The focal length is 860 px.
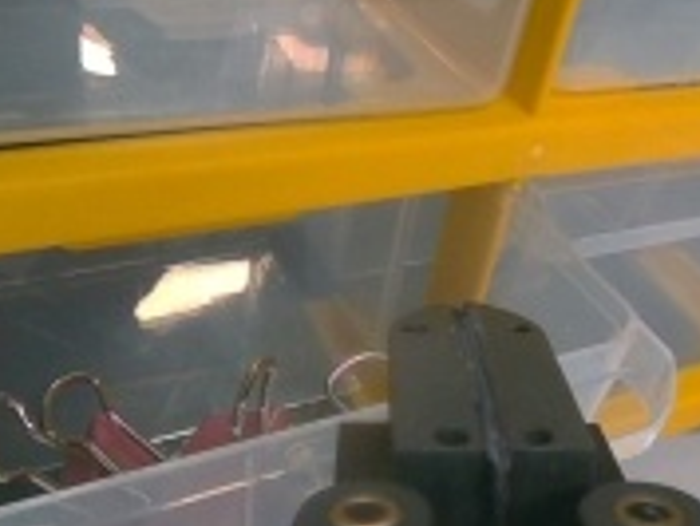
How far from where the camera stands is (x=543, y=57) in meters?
0.146

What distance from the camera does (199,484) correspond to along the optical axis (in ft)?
0.296

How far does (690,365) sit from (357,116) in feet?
0.518

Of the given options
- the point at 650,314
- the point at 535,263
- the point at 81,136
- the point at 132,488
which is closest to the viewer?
the point at 132,488

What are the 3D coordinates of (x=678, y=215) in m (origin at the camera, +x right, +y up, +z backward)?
(0.068, 0.010, -0.178)

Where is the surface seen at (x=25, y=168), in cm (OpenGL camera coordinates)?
(-4.3, 1.2, -11.6)

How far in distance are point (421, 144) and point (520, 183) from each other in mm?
26

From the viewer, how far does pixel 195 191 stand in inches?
4.99

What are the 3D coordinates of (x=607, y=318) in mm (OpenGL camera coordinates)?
(39, -8, -127)

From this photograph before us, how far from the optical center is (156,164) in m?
0.123

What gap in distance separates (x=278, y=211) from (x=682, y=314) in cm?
14.1

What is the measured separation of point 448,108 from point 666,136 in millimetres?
49

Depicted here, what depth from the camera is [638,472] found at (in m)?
0.244

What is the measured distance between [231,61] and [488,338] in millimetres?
58

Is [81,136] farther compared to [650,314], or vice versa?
[650,314]

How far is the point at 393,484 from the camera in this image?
7.6 cm

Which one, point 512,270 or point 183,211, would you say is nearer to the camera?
point 183,211

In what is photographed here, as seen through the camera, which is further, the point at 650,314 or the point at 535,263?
the point at 650,314

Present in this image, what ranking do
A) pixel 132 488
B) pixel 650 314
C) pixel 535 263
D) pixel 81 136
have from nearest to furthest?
1. pixel 132 488
2. pixel 81 136
3. pixel 535 263
4. pixel 650 314

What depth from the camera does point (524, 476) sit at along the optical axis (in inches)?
3.08

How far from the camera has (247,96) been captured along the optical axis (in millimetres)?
134

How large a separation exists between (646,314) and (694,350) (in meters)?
0.035

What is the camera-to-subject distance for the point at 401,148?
5.51 inches
